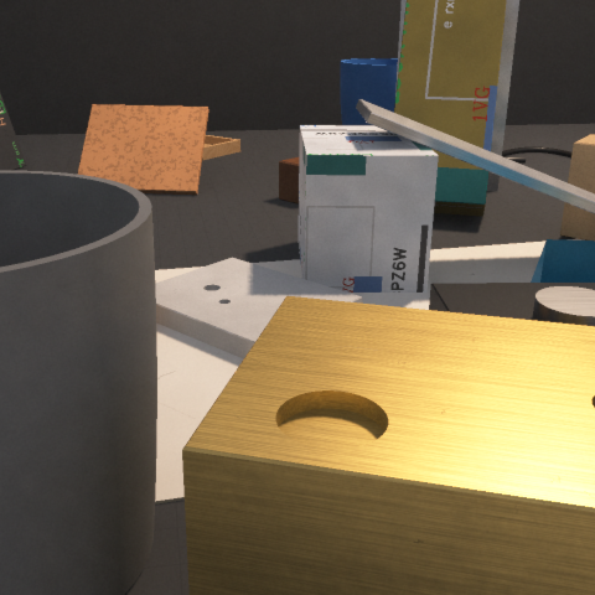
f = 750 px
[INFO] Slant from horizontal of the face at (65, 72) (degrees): 90
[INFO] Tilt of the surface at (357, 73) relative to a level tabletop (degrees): 89
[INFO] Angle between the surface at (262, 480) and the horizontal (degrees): 90
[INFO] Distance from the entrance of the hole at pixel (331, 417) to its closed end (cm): 0.4
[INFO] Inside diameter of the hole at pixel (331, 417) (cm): 2.0
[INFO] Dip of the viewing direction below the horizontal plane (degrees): 22
